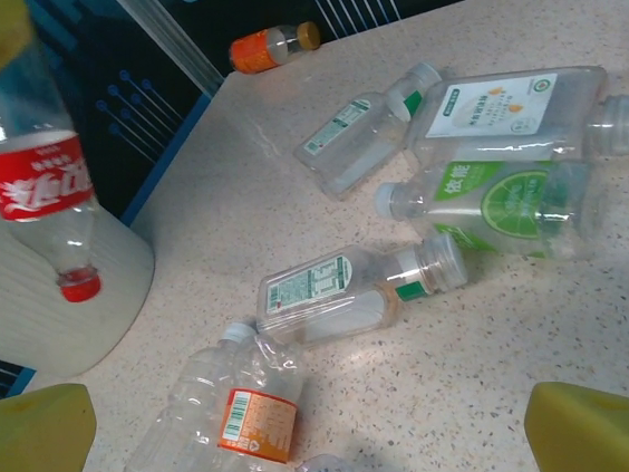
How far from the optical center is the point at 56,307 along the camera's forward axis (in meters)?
0.47

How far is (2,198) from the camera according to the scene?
27.2cm

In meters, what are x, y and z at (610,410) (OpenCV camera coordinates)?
(0.051, 0.030, 0.076)

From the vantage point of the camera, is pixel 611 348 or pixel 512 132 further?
pixel 512 132

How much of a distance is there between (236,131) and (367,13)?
0.847ft

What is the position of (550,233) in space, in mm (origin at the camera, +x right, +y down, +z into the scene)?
(147, -1, 275)

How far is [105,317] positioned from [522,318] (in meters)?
0.45

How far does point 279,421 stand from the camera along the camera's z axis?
0.997 feet

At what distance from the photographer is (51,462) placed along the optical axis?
0.254 ft

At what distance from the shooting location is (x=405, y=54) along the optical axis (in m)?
0.55

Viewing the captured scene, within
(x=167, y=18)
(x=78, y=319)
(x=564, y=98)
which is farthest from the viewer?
(x=167, y=18)

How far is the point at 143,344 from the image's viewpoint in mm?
511

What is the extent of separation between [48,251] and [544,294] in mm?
345

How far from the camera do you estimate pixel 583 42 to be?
1.320 feet

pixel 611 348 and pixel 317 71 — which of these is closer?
pixel 611 348

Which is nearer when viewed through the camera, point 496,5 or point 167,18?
point 496,5

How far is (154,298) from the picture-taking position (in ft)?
1.81

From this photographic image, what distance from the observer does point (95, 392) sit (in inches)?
20.05

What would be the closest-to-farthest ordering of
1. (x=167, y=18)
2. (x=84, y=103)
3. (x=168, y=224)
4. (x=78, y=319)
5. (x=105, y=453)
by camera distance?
1. (x=105, y=453)
2. (x=78, y=319)
3. (x=168, y=224)
4. (x=84, y=103)
5. (x=167, y=18)

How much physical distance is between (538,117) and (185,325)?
39.6 centimetres

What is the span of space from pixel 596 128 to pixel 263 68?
565mm

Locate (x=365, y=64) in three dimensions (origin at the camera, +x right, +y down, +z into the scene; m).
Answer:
(0.068, -0.230, 0.590)

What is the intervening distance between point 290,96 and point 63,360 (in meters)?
0.47
